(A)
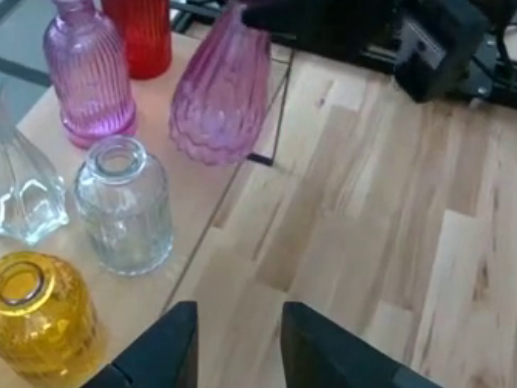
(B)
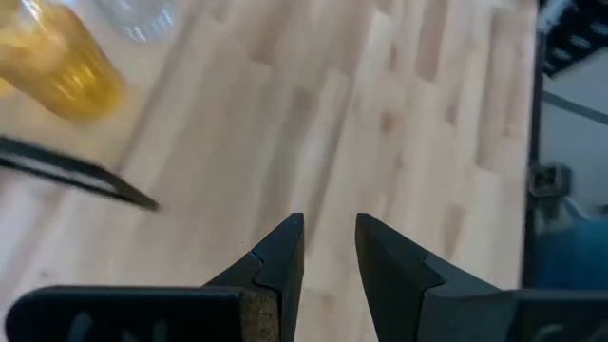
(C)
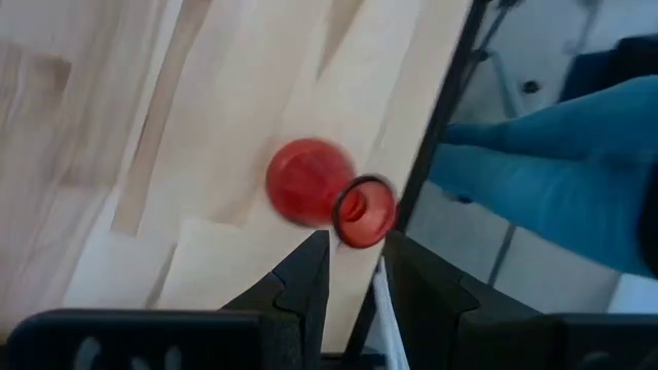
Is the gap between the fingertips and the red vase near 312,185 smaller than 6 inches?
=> yes
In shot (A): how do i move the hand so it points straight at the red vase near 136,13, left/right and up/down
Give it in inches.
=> 2.6 inches left and 3.6 inches up
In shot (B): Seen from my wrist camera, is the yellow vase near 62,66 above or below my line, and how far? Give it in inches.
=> 2.1 inches up
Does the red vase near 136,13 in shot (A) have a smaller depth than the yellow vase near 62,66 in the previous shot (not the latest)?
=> no
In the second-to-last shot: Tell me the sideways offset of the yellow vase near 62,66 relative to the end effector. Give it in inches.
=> 6.6 inches left
